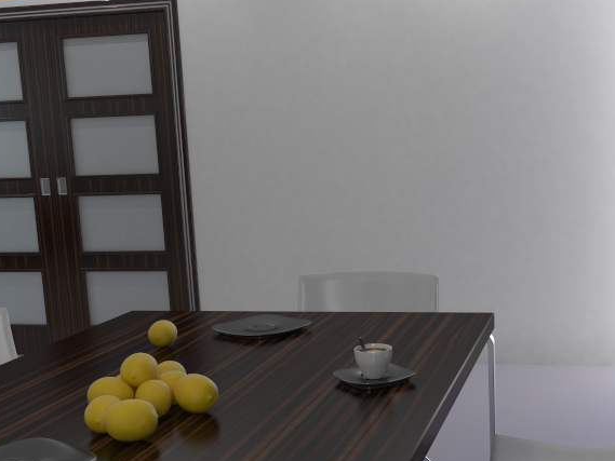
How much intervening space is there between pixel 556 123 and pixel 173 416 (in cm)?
354

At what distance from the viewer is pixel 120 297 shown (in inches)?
229

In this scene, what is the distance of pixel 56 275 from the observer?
5.91 meters

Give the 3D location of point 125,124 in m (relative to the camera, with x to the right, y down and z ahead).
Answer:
(-1.04, -0.60, 5.68)

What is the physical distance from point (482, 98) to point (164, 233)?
199cm

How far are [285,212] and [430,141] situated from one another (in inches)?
35.7

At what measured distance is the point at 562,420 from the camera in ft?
13.5

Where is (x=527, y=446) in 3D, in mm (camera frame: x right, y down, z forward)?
(556, 546, 2359)

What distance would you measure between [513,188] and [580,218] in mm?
383

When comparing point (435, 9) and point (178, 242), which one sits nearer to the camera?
point (435, 9)

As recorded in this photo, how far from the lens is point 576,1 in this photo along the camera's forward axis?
189 inches

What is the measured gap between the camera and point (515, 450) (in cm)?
234

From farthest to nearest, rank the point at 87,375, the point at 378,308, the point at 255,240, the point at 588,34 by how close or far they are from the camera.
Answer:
the point at 255,240
the point at 588,34
the point at 378,308
the point at 87,375

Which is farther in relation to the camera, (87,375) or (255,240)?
(255,240)

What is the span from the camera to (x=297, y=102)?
5.31 m

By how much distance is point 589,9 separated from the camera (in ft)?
15.7

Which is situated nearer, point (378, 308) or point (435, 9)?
point (378, 308)

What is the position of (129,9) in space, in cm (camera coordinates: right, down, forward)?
(-98, -122, 553)

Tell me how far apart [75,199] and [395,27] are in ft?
7.05

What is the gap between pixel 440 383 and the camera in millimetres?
1971

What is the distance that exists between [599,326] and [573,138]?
3.28 feet

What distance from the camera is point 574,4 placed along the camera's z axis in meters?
4.81

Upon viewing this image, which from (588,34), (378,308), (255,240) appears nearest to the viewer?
(378,308)
